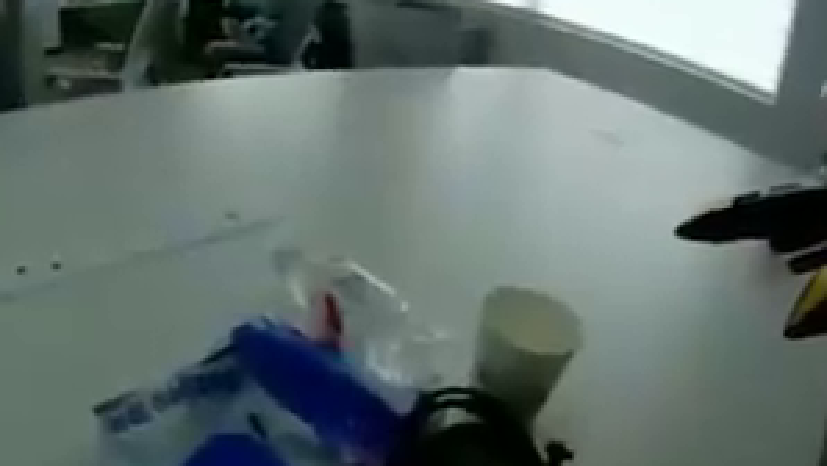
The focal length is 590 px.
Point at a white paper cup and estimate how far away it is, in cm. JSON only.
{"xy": [528, 339], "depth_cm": 36.6}
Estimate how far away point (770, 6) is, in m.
1.570
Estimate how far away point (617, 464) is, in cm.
33.2
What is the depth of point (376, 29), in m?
2.082
